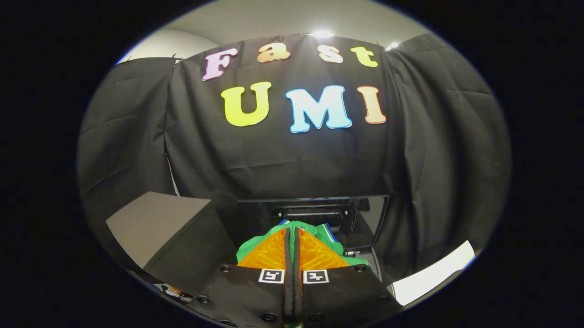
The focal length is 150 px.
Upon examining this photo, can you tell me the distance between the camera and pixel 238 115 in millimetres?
817

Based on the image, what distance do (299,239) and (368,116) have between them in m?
0.929

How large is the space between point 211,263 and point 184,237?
0.140 m

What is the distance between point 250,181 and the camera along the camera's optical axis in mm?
909

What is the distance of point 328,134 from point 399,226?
2.936 feet

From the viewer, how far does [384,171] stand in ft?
2.958

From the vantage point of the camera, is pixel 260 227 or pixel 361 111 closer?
pixel 260 227

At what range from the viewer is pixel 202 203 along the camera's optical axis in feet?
1.092

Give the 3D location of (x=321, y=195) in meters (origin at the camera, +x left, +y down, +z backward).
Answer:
(-0.163, 0.183, -0.913)

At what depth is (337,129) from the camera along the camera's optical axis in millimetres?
813

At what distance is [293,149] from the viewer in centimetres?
85.9

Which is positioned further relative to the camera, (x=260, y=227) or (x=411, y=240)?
(x=411, y=240)

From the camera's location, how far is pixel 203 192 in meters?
0.905

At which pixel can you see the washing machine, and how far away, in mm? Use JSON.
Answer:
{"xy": [360, 246], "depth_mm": 352}

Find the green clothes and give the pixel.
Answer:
(336, 248)

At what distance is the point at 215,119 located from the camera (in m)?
0.800

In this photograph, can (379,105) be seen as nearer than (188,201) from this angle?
No

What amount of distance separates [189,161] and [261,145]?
0.533 m

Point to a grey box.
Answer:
(159, 223)

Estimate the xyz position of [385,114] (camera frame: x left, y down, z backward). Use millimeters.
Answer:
(-592, -424, -790)
